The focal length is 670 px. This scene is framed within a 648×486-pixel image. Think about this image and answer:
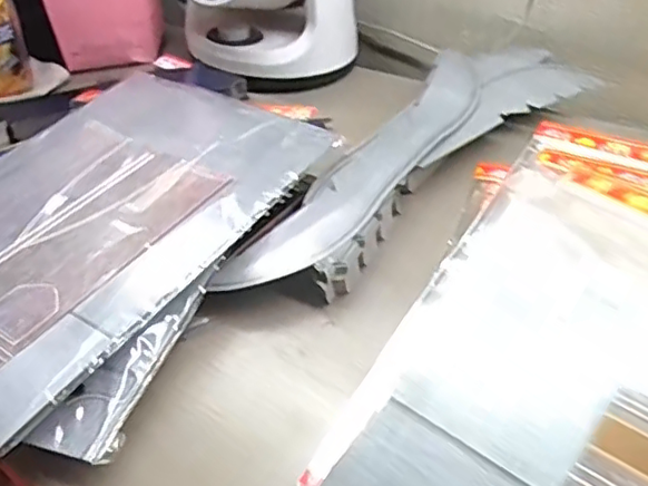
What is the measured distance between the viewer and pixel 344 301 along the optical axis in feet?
1.829

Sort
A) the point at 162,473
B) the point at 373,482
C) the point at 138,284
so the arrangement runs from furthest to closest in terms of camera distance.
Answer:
the point at 138,284 > the point at 162,473 > the point at 373,482

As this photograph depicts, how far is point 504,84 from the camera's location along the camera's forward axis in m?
0.726

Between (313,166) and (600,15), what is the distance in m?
0.392

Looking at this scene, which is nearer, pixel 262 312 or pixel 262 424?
pixel 262 424

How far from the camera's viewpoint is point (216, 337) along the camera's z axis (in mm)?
522

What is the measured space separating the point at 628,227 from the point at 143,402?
0.340 meters

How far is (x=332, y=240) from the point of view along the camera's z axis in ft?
1.840

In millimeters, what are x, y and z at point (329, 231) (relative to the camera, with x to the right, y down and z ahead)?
(4, -10, 568)

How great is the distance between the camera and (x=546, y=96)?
0.715m

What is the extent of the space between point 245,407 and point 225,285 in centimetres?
10.6

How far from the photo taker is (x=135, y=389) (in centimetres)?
47.0

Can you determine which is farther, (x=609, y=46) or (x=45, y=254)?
(x=609, y=46)

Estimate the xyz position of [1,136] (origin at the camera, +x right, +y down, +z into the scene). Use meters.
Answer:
(-0.381, -0.126, 0.788)

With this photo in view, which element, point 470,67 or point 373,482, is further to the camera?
point 470,67

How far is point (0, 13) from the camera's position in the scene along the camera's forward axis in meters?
0.814

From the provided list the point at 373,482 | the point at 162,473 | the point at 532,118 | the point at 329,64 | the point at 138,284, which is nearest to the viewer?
the point at 373,482

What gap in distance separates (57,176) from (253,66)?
283mm

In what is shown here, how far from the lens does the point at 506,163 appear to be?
679 millimetres

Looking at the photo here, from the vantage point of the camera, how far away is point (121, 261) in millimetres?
539

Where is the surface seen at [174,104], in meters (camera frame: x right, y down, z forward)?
(-0.167, -0.154, 0.741)

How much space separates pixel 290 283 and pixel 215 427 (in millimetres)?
133

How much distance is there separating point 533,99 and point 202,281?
41.0 centimetres
